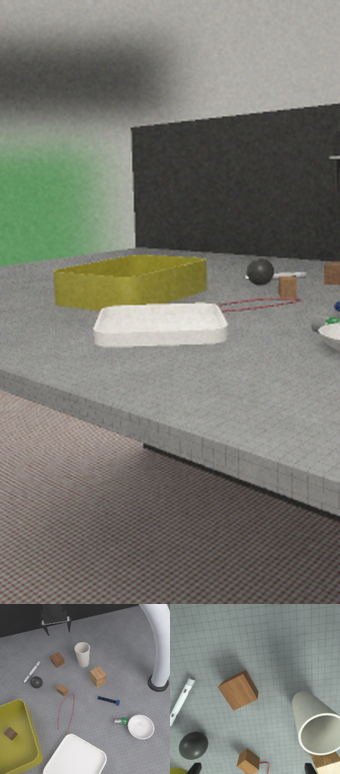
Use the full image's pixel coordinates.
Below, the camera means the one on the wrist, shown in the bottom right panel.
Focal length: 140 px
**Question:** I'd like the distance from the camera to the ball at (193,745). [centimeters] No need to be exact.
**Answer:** The ball at (193,745) sits about 29 cm away.

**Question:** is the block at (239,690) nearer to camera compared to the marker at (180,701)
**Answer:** Yes

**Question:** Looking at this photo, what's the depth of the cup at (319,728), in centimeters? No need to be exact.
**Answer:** About 24 cm from the camera.

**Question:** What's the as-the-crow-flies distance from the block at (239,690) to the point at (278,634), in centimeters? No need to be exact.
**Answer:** I'd say 12 cm.

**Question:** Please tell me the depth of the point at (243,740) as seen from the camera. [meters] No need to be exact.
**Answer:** 0.34 m from the camera.

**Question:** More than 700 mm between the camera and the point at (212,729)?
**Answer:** No

